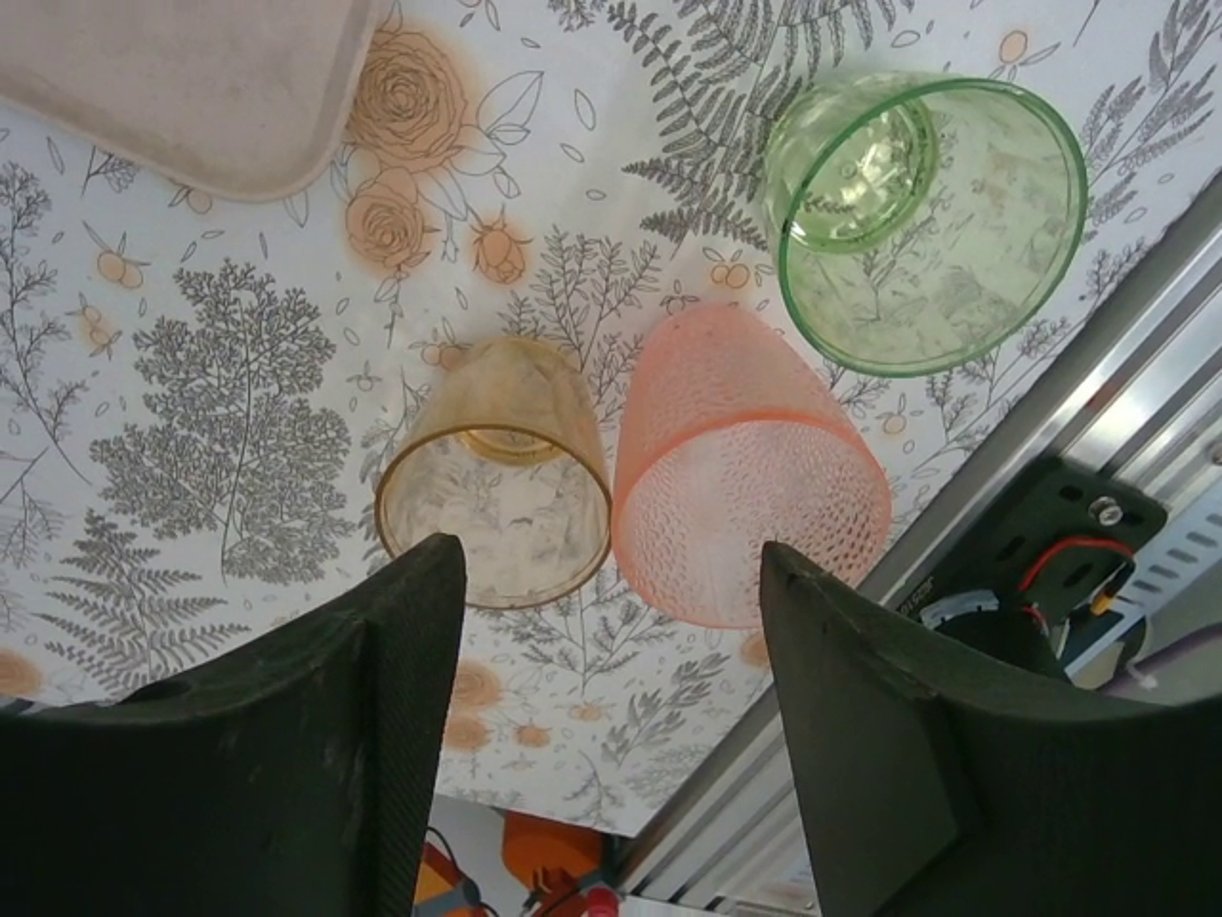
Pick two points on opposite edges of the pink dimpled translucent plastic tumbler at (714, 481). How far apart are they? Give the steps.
Actual size ≈ 7.2 cm
Opposite edges: (613, 548), (835, 402)
Apparent size = √((835 − 613)² + (548 − 402)²) = 266 px
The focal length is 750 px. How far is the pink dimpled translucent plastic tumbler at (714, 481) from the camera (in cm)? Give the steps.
Depth = focal length × actual size ÷ apparent size = 750 × 7.2 ÷ 266 = 20.3 cm
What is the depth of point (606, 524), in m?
0.227
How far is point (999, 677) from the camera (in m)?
0.079
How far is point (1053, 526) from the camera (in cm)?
32.0
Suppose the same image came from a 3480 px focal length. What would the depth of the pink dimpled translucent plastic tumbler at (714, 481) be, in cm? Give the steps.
Depth = focal length × actual size ÷ apparent size = 3480 × 7.2 ÷ 266 = 94.2 cm
